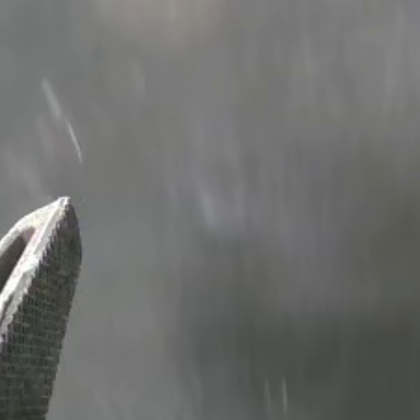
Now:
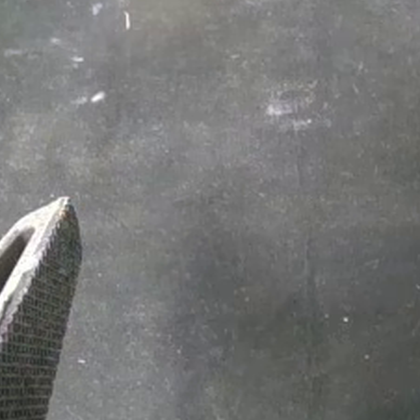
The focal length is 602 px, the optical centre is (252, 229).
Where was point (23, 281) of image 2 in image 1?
on the gripper
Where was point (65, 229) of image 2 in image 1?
on the gripper
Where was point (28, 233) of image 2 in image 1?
on the gripper
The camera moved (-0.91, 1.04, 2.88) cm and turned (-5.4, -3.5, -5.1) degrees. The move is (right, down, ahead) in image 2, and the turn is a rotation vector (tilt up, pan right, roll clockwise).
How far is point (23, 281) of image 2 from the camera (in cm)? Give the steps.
Match in image 1: it moves with the camera, so can't triangulate
Depth by eye ≈ 9.8 cm
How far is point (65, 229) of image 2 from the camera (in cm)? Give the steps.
Match in image 1: it moves with the camera, so can't triangulate
Depth by eye ≈ 11.7 cm
